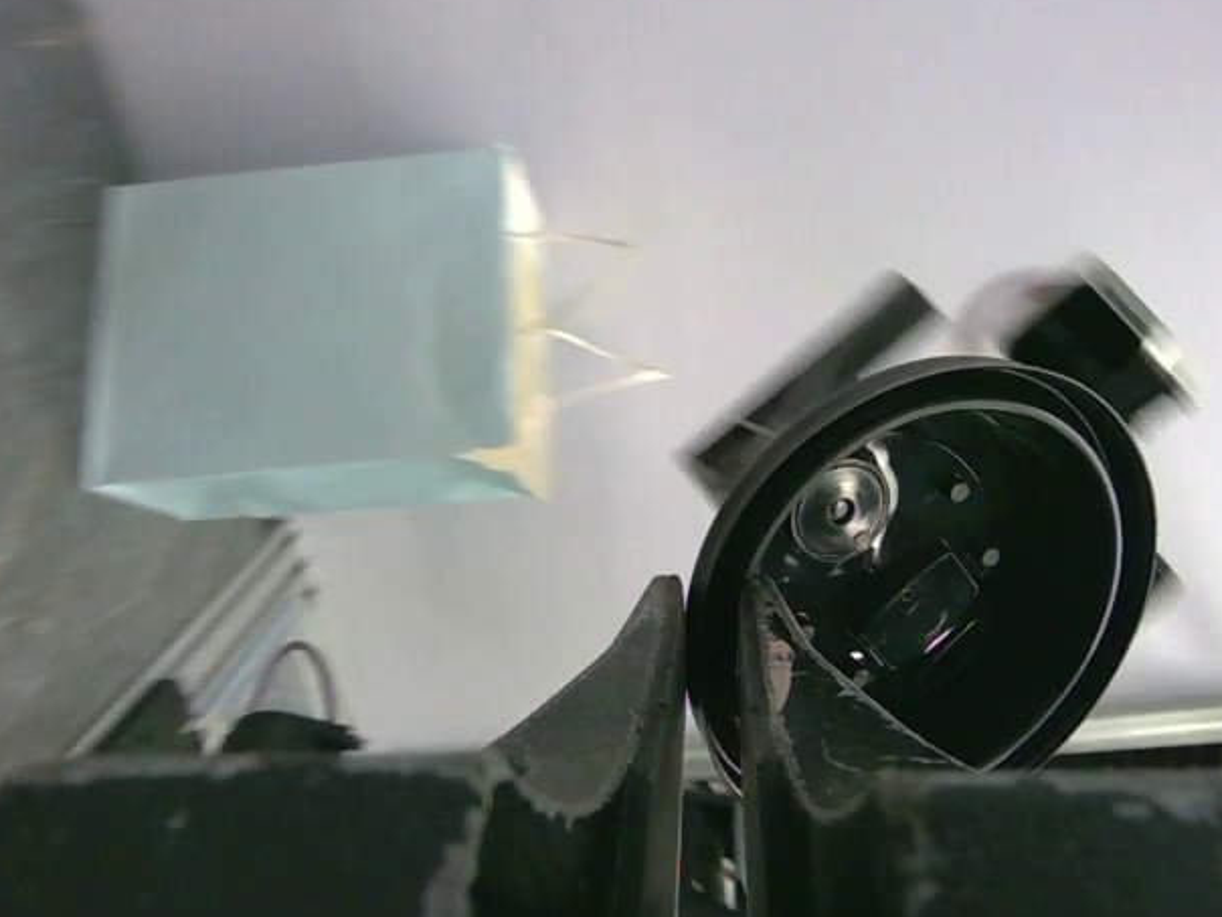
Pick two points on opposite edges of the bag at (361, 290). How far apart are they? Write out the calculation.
True size ~ 22.8 cm
Opposite edges: (351, 164), (379, 505)
Size in the image = sqrt((379 - 351)**2 + (505 - 164)**2) = 342 px
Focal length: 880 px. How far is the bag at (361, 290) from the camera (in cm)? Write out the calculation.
Distance = focal length * true size / size in the image = 880 * 22.8 / 342 = 58.7 cm
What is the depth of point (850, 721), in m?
0.08
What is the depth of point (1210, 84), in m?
0.66
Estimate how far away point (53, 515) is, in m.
0.51
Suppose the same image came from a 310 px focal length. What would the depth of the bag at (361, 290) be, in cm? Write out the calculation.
Distance = focal length * true size / size in the image = 310 * 22.8 / 342 = 20.7 cm
